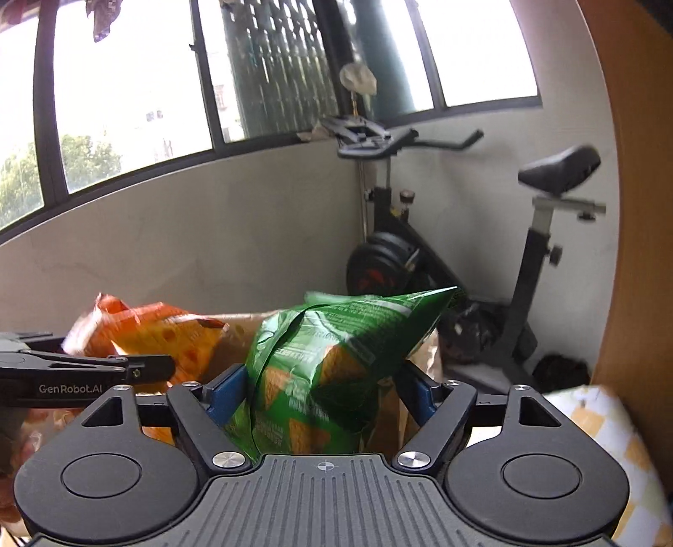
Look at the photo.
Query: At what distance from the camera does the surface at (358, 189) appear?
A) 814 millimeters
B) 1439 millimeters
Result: B)
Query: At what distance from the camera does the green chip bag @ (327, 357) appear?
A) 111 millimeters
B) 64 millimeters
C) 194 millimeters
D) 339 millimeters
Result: A)
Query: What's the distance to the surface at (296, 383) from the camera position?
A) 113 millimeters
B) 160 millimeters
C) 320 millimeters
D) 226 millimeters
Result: A)
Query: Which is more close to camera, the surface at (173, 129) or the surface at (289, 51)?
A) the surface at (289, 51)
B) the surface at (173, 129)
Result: B)
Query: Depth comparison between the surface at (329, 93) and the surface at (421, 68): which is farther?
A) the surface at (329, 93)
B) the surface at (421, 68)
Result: A)
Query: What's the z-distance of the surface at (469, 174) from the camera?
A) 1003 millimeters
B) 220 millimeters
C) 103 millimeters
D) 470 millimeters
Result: A)
